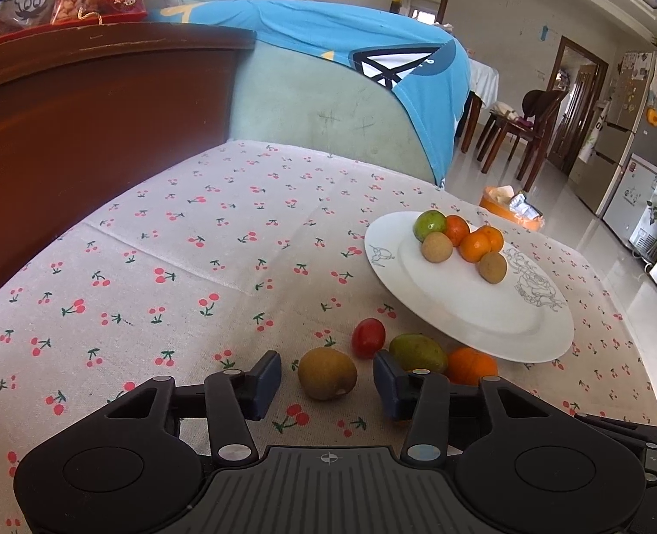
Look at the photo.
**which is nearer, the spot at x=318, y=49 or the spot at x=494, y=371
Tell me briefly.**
It's the spot at x=494, y=371.

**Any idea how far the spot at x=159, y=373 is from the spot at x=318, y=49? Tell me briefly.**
41.4 cm or so.

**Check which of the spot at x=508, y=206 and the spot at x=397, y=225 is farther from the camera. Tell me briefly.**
Probably the spot at x=508, y=206.

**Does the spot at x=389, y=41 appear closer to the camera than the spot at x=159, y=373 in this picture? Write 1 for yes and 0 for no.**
0

